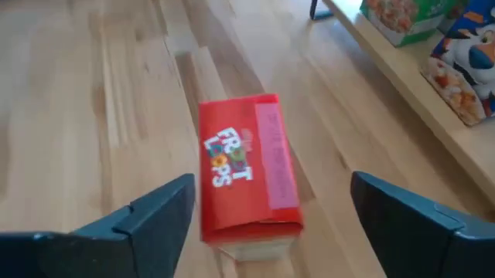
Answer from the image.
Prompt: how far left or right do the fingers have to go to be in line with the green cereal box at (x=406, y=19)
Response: Roughly 5 in right for the green cereal box at (x=406, y=19).

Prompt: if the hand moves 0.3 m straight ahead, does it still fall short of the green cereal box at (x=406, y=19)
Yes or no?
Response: No

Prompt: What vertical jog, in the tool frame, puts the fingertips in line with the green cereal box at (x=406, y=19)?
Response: For the arm to point straight at the green cereal box at (x=406, y=19), its up/down shift in gripper coordinates is 3 in up.

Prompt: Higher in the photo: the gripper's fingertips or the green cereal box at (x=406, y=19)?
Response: In the photo, the green cereal box at (x=406, y=19) appears higher than the gripper's fingertips.

